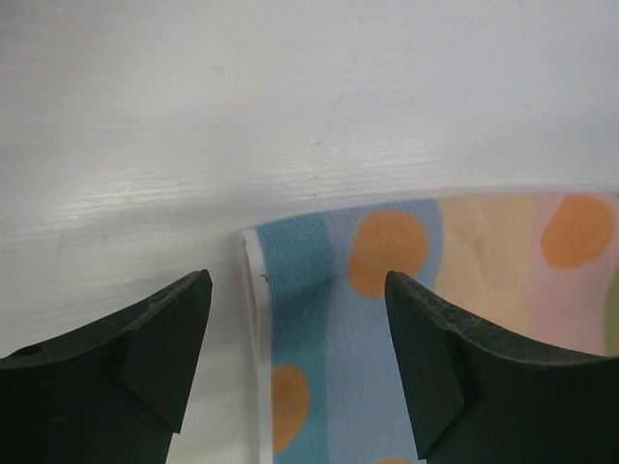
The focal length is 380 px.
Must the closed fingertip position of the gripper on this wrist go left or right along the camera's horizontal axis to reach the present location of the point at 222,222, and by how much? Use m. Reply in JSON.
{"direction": "left", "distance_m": 0.036}

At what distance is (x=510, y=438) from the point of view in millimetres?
63

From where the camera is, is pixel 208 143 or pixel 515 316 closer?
pixel 208 143

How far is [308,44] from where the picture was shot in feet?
0.607

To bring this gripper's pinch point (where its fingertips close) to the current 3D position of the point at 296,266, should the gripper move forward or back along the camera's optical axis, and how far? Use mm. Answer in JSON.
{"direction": "forward", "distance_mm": 20}

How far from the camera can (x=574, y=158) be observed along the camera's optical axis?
0.739 ft

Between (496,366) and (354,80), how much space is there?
0.164 meters

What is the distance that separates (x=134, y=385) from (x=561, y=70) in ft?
0.872

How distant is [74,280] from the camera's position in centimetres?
16.6

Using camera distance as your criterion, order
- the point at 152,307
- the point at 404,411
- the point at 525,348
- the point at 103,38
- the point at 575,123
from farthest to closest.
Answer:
the point at 575,123 > the point at 404,411 > the point at 103,38 > the point at 152,307 > the point at 525,348

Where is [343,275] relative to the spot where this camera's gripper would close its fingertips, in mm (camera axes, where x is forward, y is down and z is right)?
(32, 2, 21)

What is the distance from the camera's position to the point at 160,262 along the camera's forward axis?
174mm

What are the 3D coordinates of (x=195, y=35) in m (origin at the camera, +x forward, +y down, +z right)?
(0.173, -0.093, -0.054)

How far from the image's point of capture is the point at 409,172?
200mm

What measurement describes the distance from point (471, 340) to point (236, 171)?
13.3 cm

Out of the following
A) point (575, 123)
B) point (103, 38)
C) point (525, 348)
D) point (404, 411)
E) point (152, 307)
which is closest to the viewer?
point (525, 348)

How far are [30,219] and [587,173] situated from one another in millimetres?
298

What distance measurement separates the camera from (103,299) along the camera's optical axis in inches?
6.66

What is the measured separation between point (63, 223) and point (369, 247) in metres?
0.138

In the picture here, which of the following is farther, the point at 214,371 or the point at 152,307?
the point at 214,371

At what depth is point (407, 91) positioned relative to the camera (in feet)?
0.650

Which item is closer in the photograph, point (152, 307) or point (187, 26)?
point (152, 307)

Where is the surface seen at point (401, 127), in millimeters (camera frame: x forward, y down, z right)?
(198, -58, 47)

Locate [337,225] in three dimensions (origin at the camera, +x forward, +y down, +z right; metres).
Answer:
(0.174, -0.005, 0.011)

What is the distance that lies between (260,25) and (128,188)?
0.099m

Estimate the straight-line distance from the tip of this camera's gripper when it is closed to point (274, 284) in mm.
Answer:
22

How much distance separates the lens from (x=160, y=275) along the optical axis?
174mm
